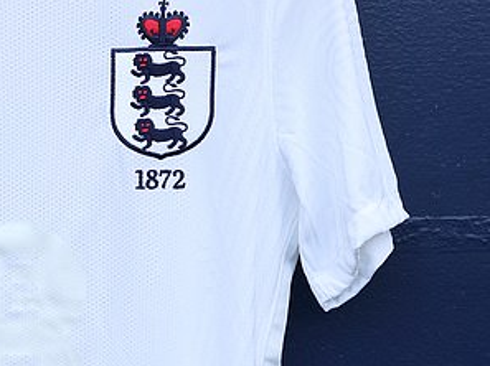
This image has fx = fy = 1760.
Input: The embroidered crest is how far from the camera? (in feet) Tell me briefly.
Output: Approximately 5 ft.
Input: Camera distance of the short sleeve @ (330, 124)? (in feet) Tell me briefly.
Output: Around 5 ft.
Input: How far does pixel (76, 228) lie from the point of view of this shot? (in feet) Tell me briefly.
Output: 5 ft from the camera.
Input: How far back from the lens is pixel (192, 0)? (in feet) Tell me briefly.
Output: About 5 ft.
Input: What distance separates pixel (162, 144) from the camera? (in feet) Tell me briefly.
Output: Estimated at 5 ft.
